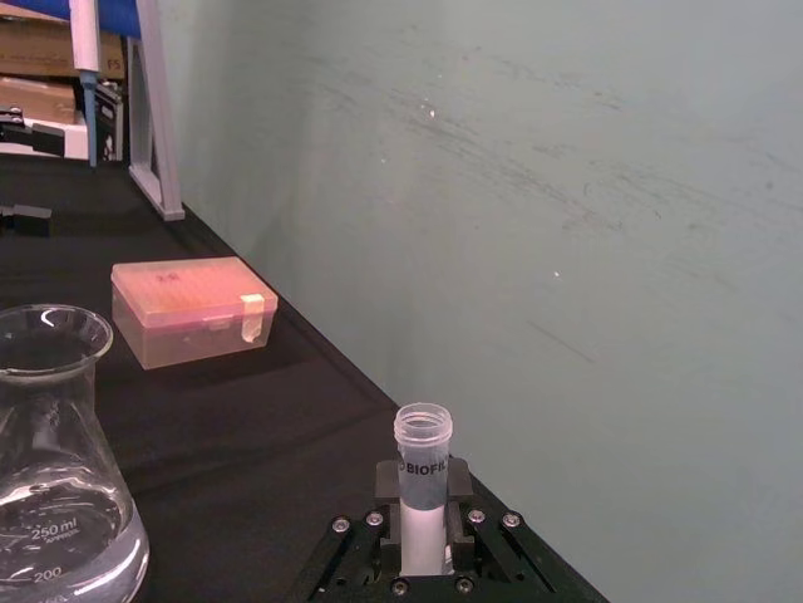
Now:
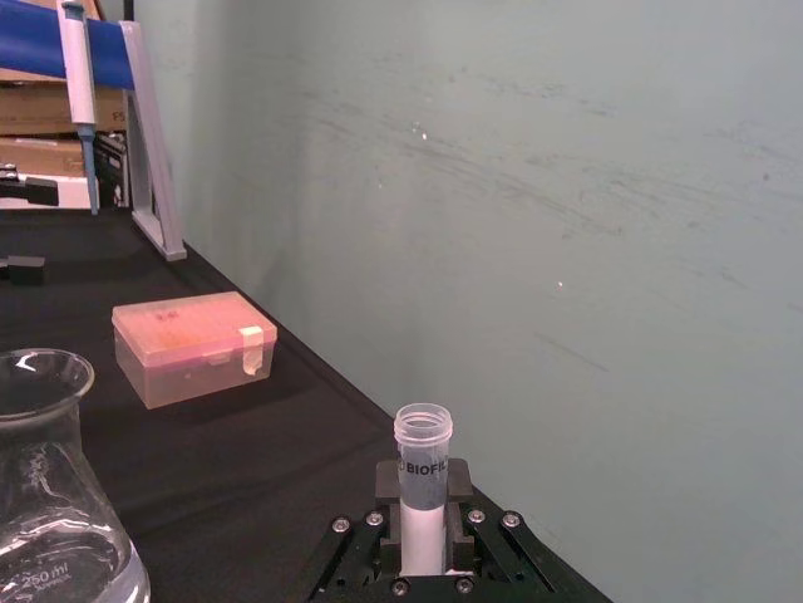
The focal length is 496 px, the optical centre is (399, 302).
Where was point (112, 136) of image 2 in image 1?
[105, 84]
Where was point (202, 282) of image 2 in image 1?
[200, 244]
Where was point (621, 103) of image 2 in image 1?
[635, 98]
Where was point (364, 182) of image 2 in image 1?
[367, 155]
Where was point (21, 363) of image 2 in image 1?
[43, 318]
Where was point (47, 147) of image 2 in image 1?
[36, 90]
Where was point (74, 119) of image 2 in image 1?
[77, 65]
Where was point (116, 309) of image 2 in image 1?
[116, 267]
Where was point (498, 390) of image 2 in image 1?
[485, 373]
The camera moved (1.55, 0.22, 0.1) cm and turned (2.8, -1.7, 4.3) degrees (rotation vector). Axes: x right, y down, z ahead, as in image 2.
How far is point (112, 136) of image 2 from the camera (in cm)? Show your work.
Match in image 1: (105, 84)
Lens distortion: small
With the camera's turn undone = (105, 84) rotated by (-2.8, 1.7, -4.3) degrees = (116, 137)
Parallax in x = 116 − 112 = 4 px, too small to triangulate
Estimated depth ≈ 151.4 cm
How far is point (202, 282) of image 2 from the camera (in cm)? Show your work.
Match in image 1: (200, 244)
Lens distortion: small
With the camera's turn undone = (200, 244) rotated by (-2.8, 1.7, -4.3) degrees = (215, 283)
Parallax in x = 215 − 202 = 13 px
Pixels from centre = 215 − 399 = -184 px
Depth = (focal length × move right − pixels from centre × move ahead) / parallax = (496 × 1.55 − (-184) × 0.1) / 13 = (768.8 − (-18.4)) / 13 = 787.2 / 13 = 60.6 cm
